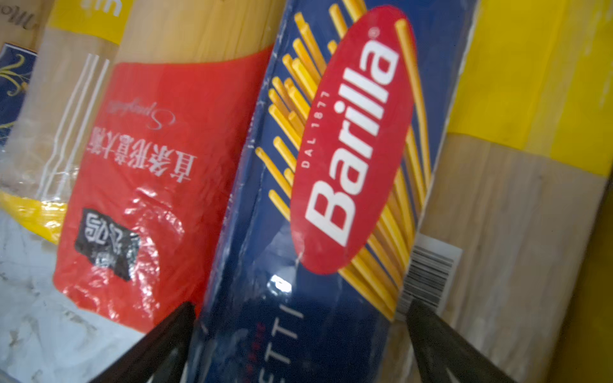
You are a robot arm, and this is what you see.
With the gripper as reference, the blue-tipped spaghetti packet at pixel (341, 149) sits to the right.
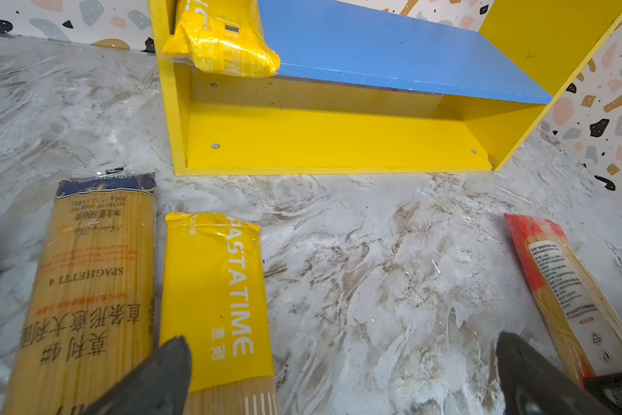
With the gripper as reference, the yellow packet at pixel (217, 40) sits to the left.
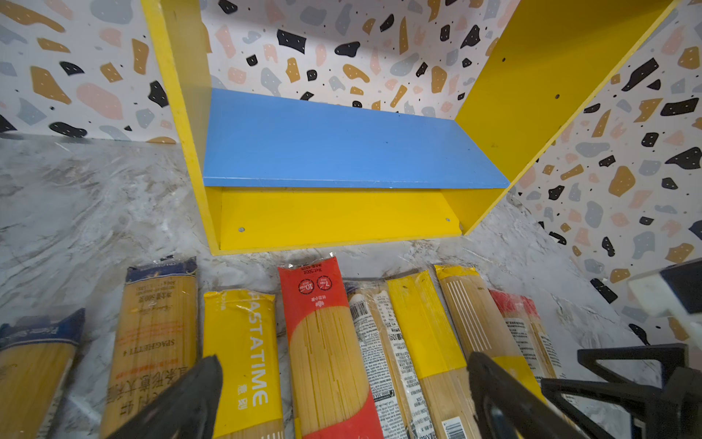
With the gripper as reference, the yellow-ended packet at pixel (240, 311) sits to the left.
